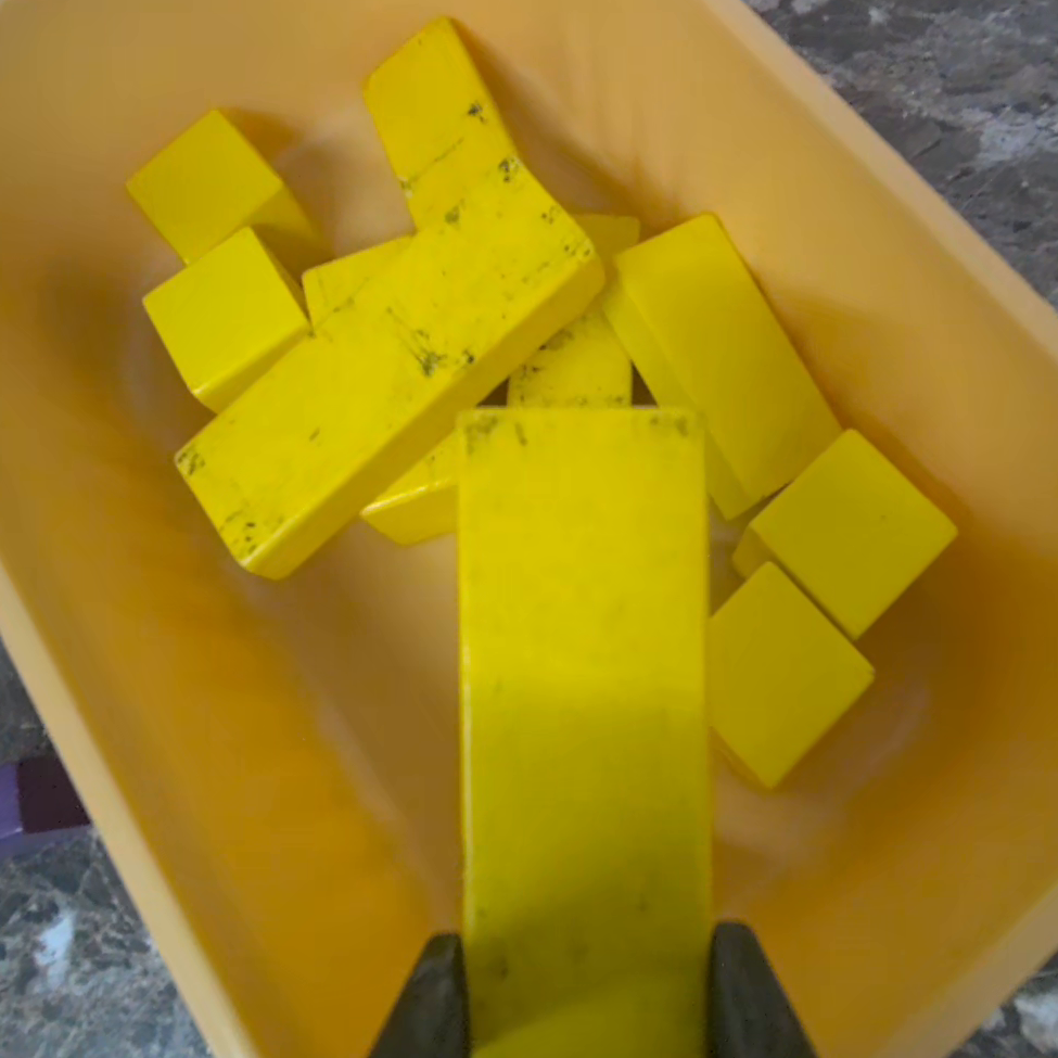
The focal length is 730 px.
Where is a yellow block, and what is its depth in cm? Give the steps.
Location: (582, 556)
Opposite edges: (463, 810), (710, 808)
Span in pixels = √((710 - 463)² + (810 - 808)²) = 247 px
True span ≈ 2.8 cm
Distance = focal length × true span / span in pixels = 730 × 2.8 / 247 = 8.3 cm
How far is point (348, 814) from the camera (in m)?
0.160
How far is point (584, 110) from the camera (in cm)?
18.9
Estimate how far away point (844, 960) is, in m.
0.121
